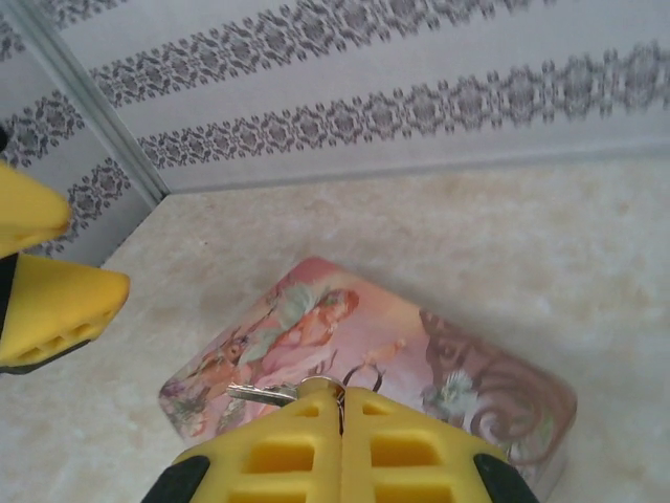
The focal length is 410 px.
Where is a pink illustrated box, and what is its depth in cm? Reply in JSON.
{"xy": [325, 320], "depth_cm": 32.2}
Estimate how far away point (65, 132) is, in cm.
70.8
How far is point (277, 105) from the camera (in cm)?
62.6
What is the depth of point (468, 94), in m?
0.516
